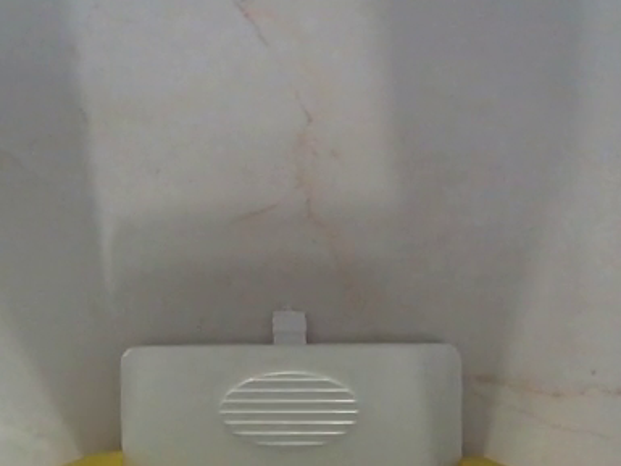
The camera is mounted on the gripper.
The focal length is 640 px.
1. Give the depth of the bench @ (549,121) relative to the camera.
Close to 9.1 cm.
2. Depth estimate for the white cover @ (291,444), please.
It's about 8.6 cm away.
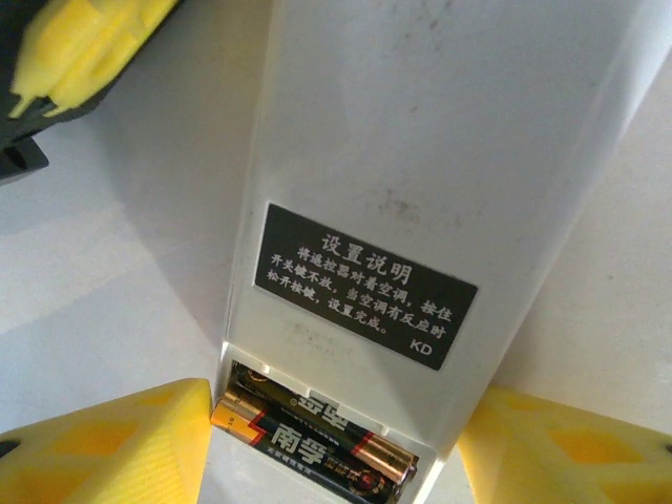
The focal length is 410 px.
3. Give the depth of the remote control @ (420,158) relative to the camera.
Close to 5.8 cm.
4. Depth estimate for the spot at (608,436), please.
It's about 6.8 cm away.
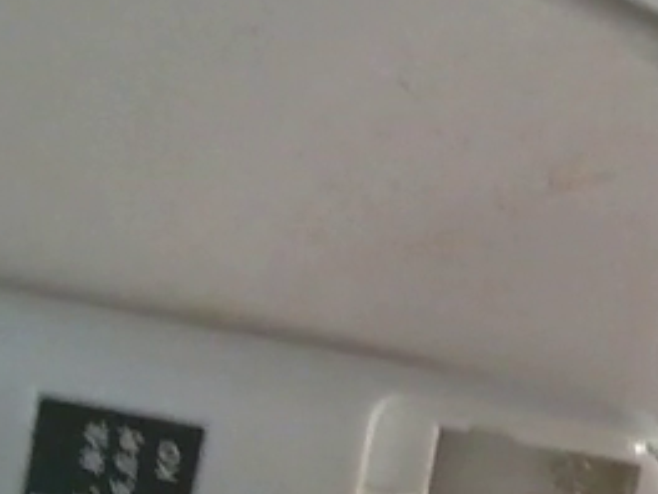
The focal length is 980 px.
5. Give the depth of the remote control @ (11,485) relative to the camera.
Close to 10.4 cm.
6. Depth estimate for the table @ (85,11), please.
It's about 12.5 cm away.
